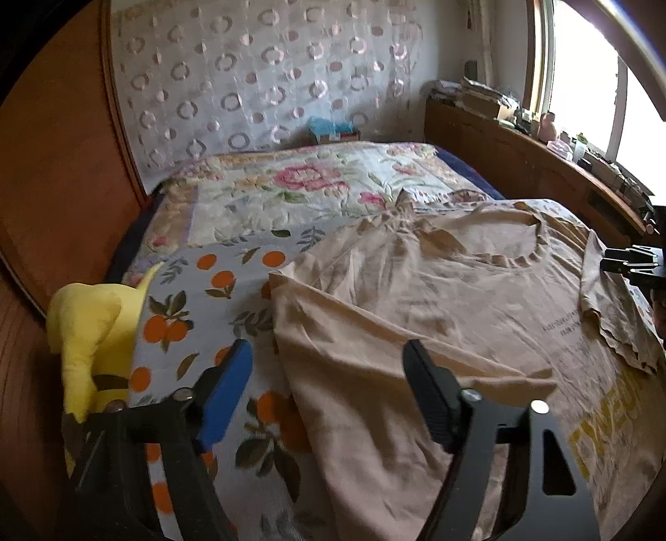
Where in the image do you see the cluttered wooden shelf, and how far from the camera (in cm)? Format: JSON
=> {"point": [520, 142], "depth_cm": 99.6}
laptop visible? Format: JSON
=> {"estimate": false}
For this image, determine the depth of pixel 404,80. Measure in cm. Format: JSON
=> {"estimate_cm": 144.5}
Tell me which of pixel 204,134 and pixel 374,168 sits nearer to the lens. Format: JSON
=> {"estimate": "pixel 374,168"}
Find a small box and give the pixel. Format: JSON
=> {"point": [333, 131]}
